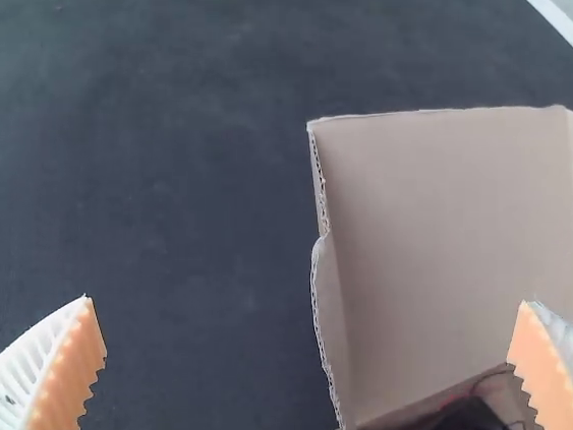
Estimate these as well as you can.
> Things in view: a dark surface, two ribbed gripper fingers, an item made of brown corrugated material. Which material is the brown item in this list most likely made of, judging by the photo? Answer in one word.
Cardboard
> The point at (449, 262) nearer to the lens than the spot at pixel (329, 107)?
Yep.
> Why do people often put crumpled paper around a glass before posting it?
The paper cushions the glass so that it is less likely to break on the way.
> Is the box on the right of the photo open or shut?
It is open.
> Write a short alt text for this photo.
A gripper's two orange and white fingers hover over a dark surface with an open cardboard box on the right.
